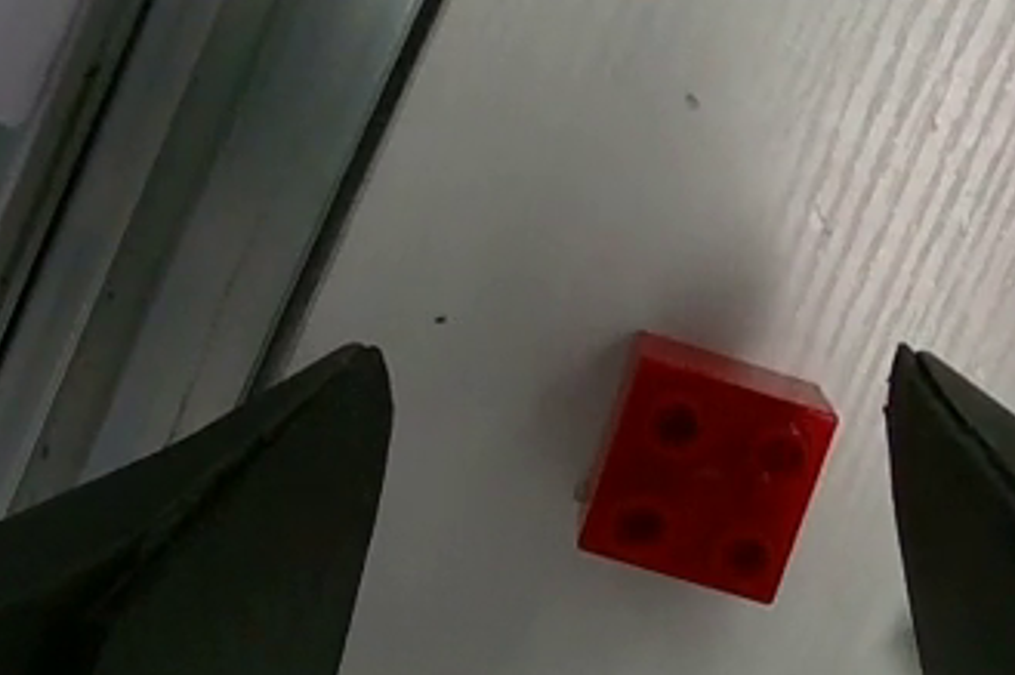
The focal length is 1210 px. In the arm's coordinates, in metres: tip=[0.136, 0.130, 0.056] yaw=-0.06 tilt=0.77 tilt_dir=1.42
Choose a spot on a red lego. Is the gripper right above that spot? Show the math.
Red lego: at (717, 448)
Going straight down, the gripper lands at: (622, 310)
Gap right in the image ≈ 0.013 m
Gap up in the image ≈ -0.017 m
Image right, in the arm's axes = (cos(yaw), sin(yaw)) = (cos(-0.06), sin(-0.06)) = (0.998, -0.060)
Image up, in the arm's axes = (-sin(yaw), cos(yaw)) = (0.060, 0.998)
Move = gap right × image right + gap up × image up = 0.013 × (0.998, -0.060) + (-0.017) × (0.060, 0.998) = (0.012, -0.018) m
Goal = tip + move = (0.136, 0.130) + (0.012, -0.018) = (0.148, 0.112) m
Distance to move = √(0.012² + (-0.018)²) = 0.022 m
Lined up (within 0.02 m)? 0.022 ≥ 0.02, so no
